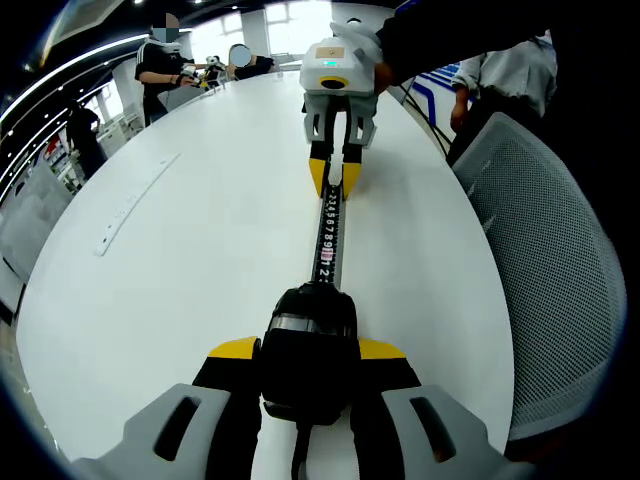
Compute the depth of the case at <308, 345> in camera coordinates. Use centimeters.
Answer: 8.0 cm.
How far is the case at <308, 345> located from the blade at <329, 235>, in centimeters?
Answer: 14.7 cm.
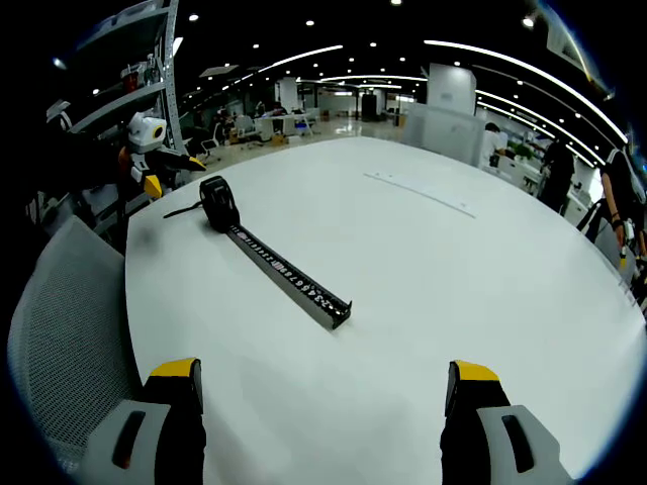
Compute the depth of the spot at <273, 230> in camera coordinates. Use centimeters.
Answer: 32.0 cm.
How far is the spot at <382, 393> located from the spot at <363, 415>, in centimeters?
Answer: 2.5 cm.
